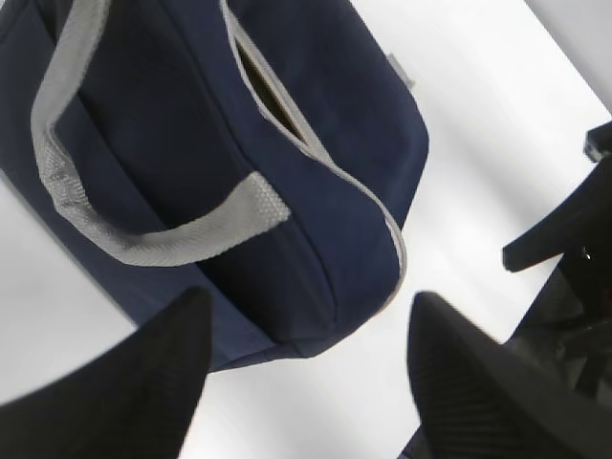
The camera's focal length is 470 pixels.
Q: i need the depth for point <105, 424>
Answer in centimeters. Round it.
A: 6 cm
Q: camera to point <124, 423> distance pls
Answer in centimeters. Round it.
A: 7 cm
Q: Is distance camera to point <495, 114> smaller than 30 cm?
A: no
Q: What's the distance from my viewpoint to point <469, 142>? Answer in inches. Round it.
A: 22 in
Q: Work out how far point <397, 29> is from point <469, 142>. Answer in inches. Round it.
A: 6 in
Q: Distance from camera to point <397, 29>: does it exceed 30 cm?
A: yes
